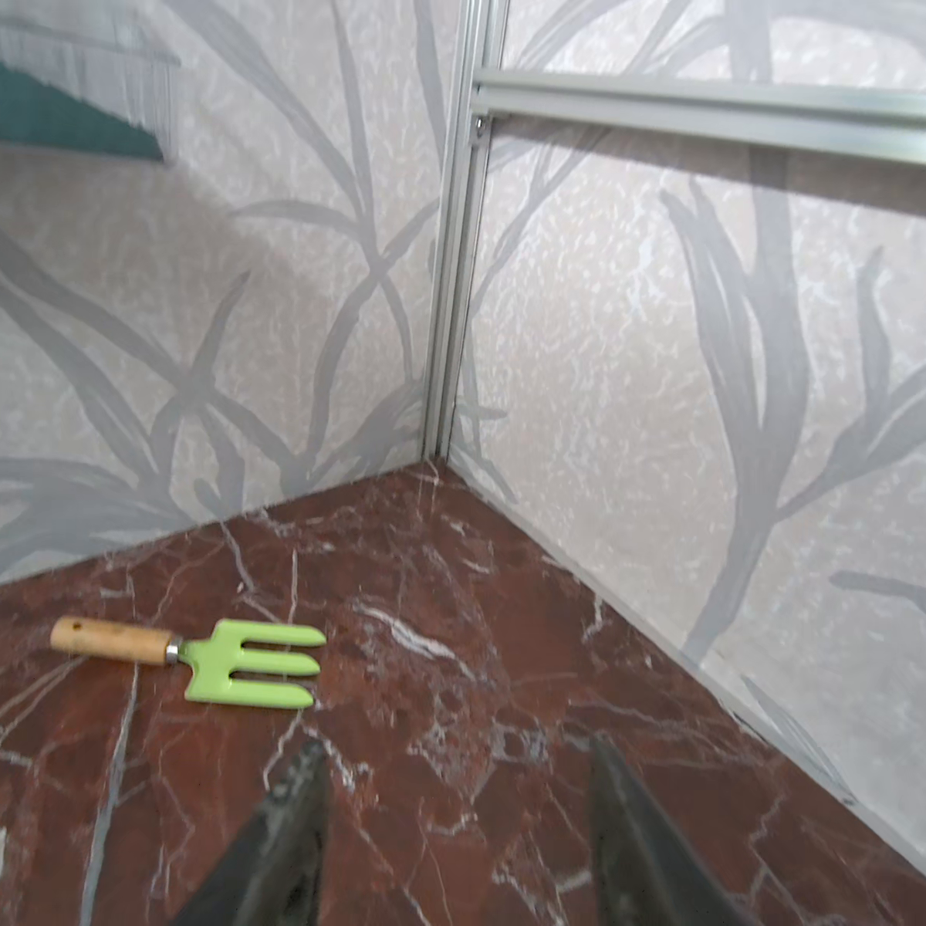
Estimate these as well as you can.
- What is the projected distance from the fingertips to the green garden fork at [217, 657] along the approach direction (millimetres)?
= 231
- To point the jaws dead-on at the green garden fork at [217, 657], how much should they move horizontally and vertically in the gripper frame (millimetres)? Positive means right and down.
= [-184, 212]
